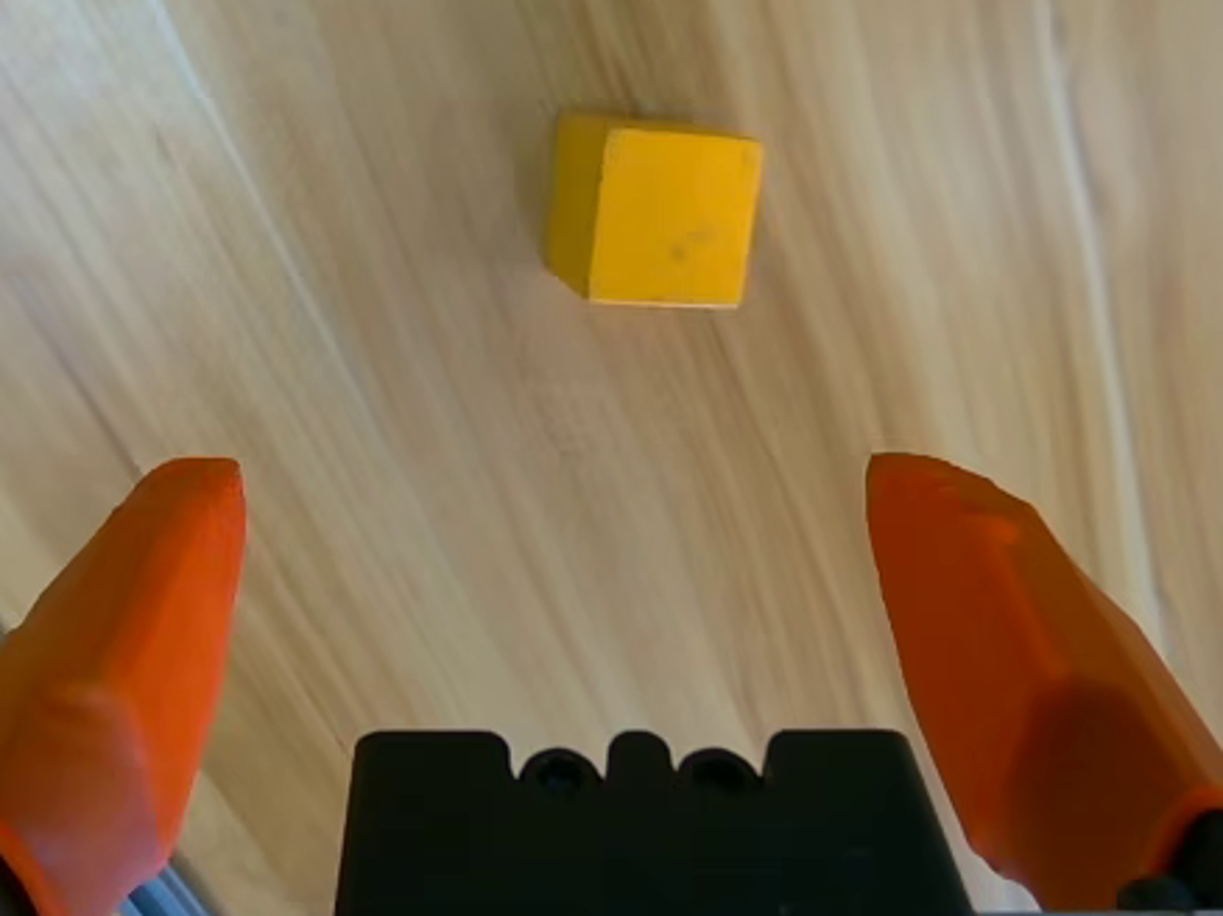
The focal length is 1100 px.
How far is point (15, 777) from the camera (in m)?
0.090
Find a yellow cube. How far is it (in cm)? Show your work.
Pixel: (654, 208)
Opposite edges: (553, 204), (753, 225)
Size in the image = sqrt((753 - 553)^2 + (225 - 204)^2) = 201 px
Real size: about 5.0 cm
Depth = focal length * real size / size in the image = 1100 * 5.0 / 201 = 27.4 cm
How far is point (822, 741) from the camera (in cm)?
8.2
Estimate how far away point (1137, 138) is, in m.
0.322
